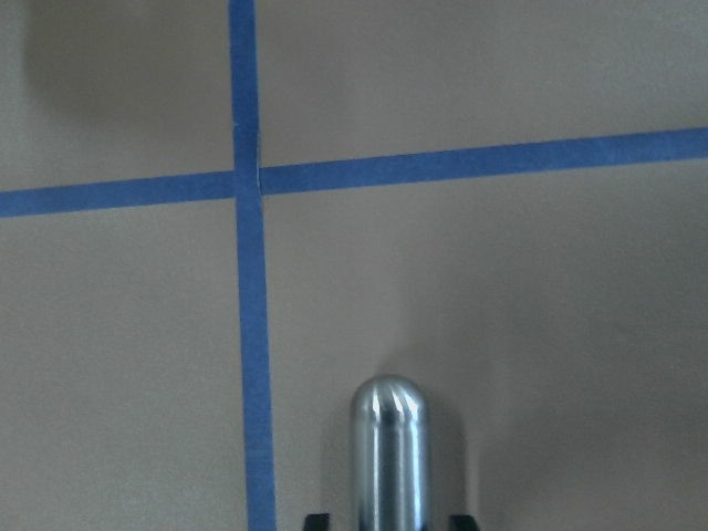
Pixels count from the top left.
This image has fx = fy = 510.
measured depth of the spot at <658, 123>: 0.163 metres.
distance the spot at <374, 168> to the spot at <287, 125>: 0.035 metres.
the spot at <412, 200> depth value: 0.172 metres.
range to the spot at <374, 168>: 0.175 metres.
